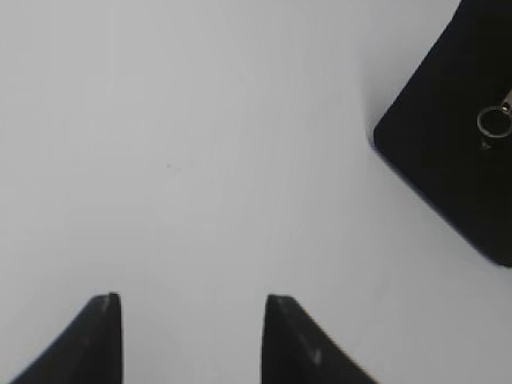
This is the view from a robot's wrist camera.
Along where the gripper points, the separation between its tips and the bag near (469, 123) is 30.8 cm.
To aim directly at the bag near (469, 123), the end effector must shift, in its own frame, down.
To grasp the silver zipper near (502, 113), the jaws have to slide right.
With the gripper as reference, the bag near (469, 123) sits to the right.
